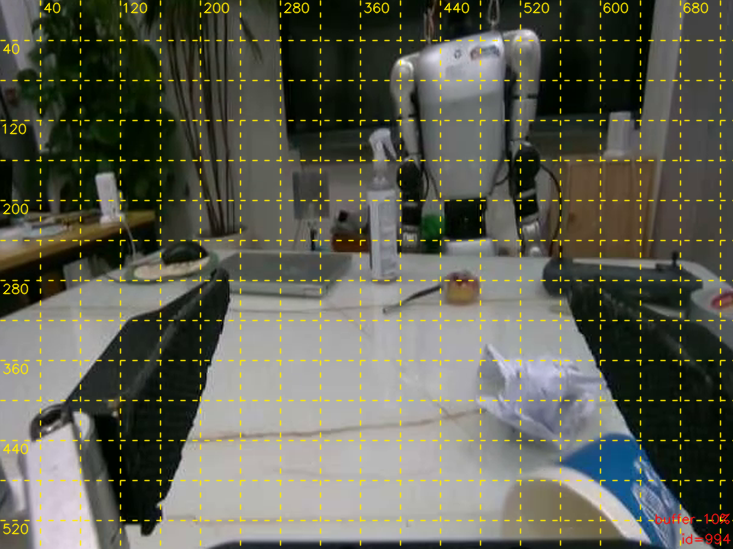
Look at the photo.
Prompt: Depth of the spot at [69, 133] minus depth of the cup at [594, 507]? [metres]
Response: 2.24

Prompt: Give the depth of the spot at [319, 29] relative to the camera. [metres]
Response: 2.32

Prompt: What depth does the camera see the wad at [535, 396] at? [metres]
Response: 0.35

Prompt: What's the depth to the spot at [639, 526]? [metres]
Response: 0.22

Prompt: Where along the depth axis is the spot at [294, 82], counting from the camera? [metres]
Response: 2.44

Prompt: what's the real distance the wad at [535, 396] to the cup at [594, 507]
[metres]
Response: 0.13

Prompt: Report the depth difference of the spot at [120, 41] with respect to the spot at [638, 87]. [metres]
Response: 0.58

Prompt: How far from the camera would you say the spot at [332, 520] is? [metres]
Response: 0.32

